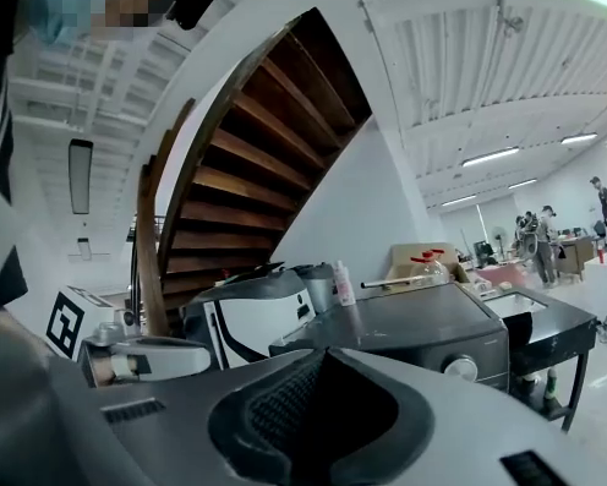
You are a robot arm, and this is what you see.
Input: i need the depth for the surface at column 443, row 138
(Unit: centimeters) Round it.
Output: The surface at column 443, row 138 sits about 226 cm away.
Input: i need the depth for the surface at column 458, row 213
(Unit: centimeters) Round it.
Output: The surface at column 458, row 213 sits about 462 cm away.
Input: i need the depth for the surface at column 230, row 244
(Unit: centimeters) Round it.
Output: The surface at column 230, row 244 sits about 178 cm away.
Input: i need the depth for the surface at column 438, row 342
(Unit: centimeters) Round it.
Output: The surface at column 438, row 342 sits about 26 cm away.
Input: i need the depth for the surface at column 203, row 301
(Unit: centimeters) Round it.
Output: The surface at column 203, row 301 sits about 84 cm away.
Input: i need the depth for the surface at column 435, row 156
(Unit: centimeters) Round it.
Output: The surface at column 435, row 156 sits about 277 cm away.
